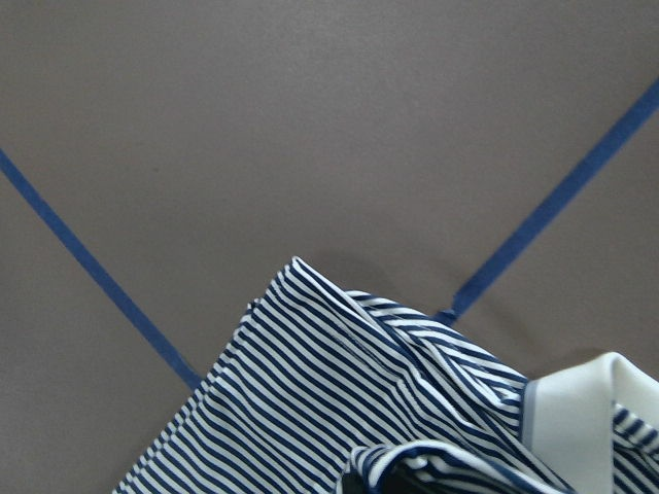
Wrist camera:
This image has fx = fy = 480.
<question>How much extra distance from the camera does the surface at x=130, y=203 have compared with the surface at x=591, y=420?</question>
<answer>8.1 centimetres</answer>
<question>What depth would a depth sensor at the camera report for the collar located at x=588, y=413?</question>
<answer>22.0 centimetres</answer>
<question>Along the viewing direction, how far away is the surface at x=411, y=104?</question>
<answer>26.1 centimetres</answer>
<question>For this image, determine the depth of the surface at x=409, y=242.</question>
<answer>25.4 centimetres</answer>
